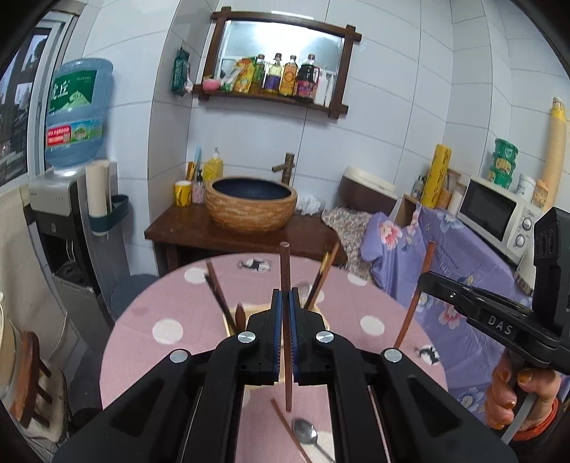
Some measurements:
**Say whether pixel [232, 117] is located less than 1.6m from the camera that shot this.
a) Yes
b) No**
a) Yes

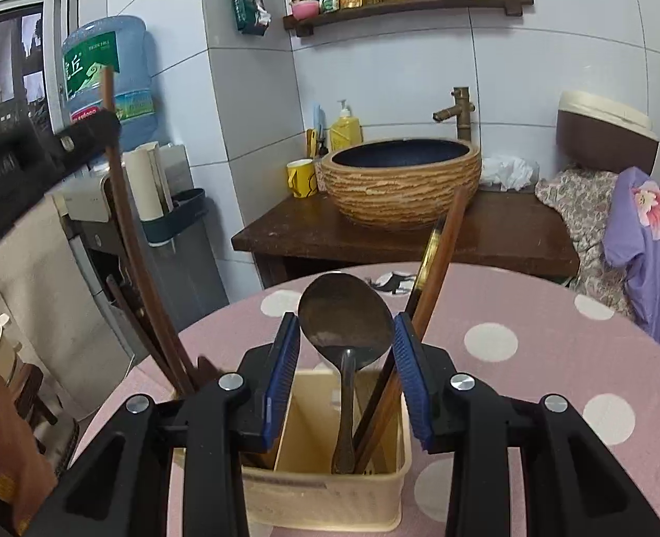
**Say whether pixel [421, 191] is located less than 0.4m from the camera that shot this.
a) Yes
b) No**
b) No

